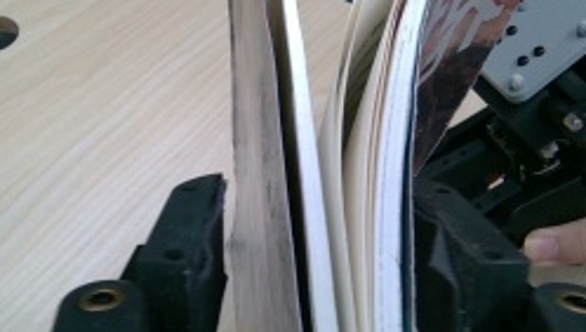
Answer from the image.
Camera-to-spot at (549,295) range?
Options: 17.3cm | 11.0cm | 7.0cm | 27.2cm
7.0cm
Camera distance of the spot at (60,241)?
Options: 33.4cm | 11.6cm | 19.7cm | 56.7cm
33.4cm
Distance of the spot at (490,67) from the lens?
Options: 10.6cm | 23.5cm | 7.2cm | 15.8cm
23.5cm
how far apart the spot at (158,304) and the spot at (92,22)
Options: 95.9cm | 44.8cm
44.8cm
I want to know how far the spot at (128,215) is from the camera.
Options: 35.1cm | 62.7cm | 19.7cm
35.1cm
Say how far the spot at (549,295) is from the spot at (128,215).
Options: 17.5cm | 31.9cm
31.9cm
